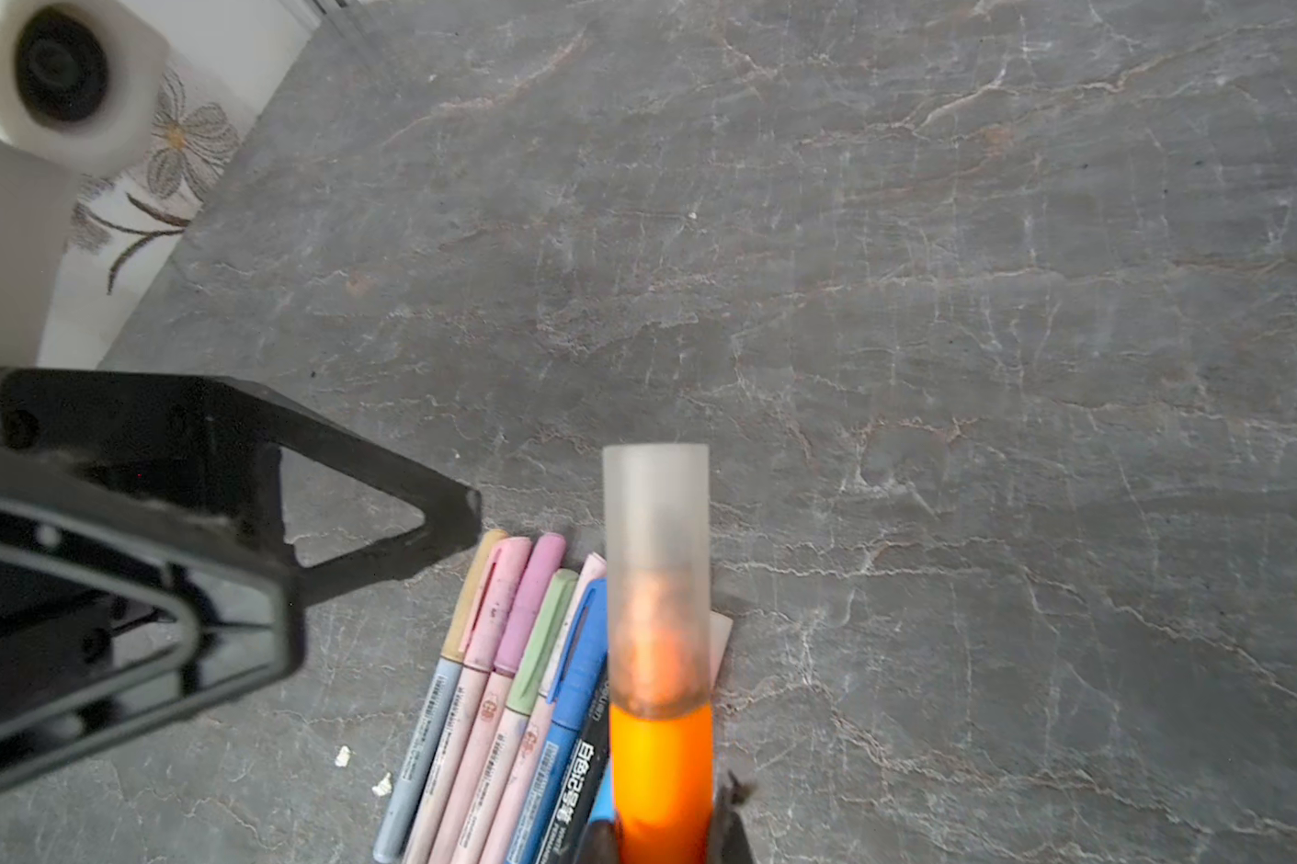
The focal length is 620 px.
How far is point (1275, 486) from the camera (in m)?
0.194
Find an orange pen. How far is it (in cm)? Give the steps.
Position in the image: (657, 475)
Edges: (616, 761), (713, 759)
Apparent size = sqrt((713 - 616)^2 + (761 - 759)^2) = 97 px
True size ≈ 1.4 cm
Distance = focal length * true size / apparent size = 620 * 1.4 / 97 = 8.9 cm
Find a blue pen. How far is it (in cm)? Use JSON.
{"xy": [584, 659], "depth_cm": 24.7}
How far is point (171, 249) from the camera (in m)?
0.571
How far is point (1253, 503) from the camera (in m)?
0.195
